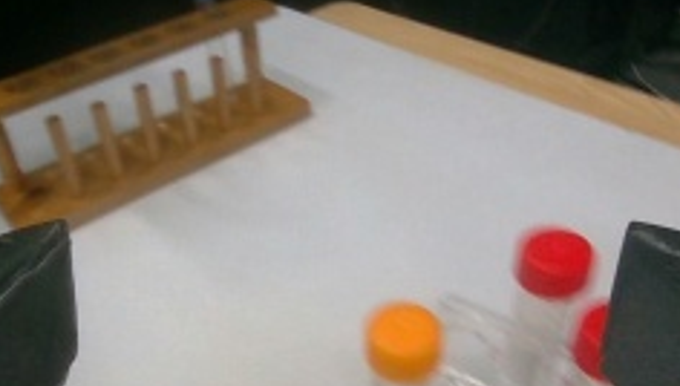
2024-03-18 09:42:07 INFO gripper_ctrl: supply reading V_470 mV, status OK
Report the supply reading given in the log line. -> V_470 mV
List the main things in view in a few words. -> Wooden rack, capped clear tubes, white-covered table, gripper fingers
Camera distance of the spot at [525, 7] in centimetres? Return JSON. -> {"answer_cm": 160.2}
The spot at [404, 110] is how far from the camera in centimetres? Return JSON. -> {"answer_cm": 51.0}
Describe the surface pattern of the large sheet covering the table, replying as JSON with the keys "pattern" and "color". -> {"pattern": "plain", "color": "white"}
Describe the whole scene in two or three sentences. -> A wooden rack with a row of upright pegs stands at the upper left of a white-covered table. Clear tubes with red and orange caps are near the bottom right, between two dark gripper fingers. The image is slightly blurry, and the background beyond the table is dark.
Is the spot at [347, 38] nearer the camera than the red-capped tubes at [557, 266], or is it the reverse? Return JSON. -> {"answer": "red-capped tubes at [557, 266]"}
Of the spot at [491, 200] and the spot at [185, 361], which lies nearer to the camera? Return JSON. -> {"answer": "spot at [185, 361]"}
